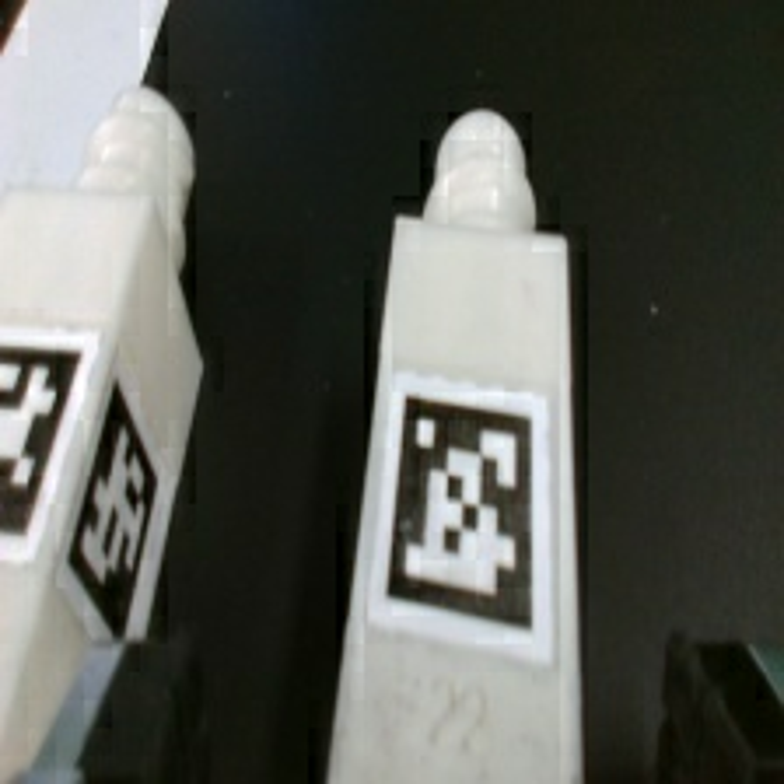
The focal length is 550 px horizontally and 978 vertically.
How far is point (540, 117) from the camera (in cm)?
15.1
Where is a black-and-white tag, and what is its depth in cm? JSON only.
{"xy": [467, 498], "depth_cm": 7.8}
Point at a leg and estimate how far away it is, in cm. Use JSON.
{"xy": [474, 316], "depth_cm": 8.9}
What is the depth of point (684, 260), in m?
0.131
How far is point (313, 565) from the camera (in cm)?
10.8
